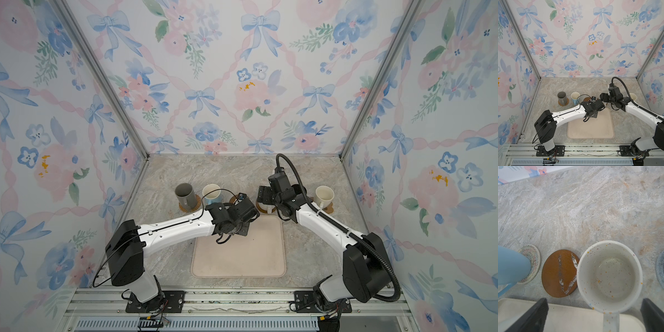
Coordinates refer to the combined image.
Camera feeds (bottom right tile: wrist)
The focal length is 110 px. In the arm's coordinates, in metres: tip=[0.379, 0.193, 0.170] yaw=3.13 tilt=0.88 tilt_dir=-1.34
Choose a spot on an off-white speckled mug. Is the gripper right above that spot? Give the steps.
Off-white speckled mug: pixel (608, 276)
Where the gripper would land: (611, 295)
Offset right in the picture ≈ -0.004 m
Offset up in the picture ≈ 0.033 m
Picture right, in the arm's axes = (cos(yaw), sin(yaw)) = (cos(3.13), sin(3.13)) = (-1.000, 0.012)
Picture up, in the arm's axes = (-sin(yaw), cos(yaw)) = (-0.012, -1.000)
Move = offset right × picture right + offset up × picture up = -0.004 × (-1.000, 0.012) + 0.033 × (-0.012, -1.000) = (0.004, -0.033) m
New position = tip + move = (0.379, 0.193) + (0.004, -0.033) = (0.383, 0.160) m
Distance to move = √(0.004² + (-0.033)²) = 0.033 m
Lined up (within 0.02 m)? 0.033 ≥ 0.02, so no
